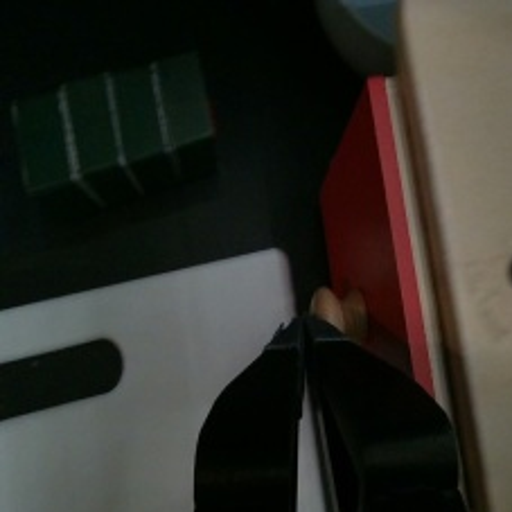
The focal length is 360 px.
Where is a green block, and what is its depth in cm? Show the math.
Position in the image: (181, 82)
Endpoints: (168, 120), (208, 110)
Apparent span = sqrt((208 - 168)**2 + (120 - 110)**2) = 41 px
Physical span ~ 2.1 cm
Depth = focal length * physical span / apparent span = 360 * 2.1 / 41 = 18.4 cm
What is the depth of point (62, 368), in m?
0.20
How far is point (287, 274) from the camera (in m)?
0.22
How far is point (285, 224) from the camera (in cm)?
22.1
